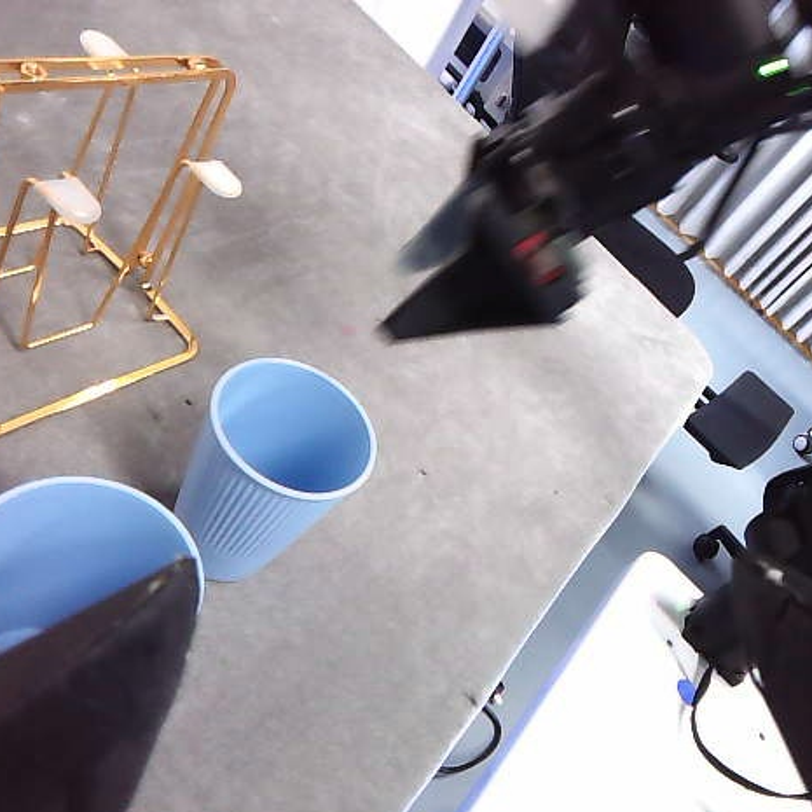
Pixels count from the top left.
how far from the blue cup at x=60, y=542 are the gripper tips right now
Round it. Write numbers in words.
Twenty-five centimetres.

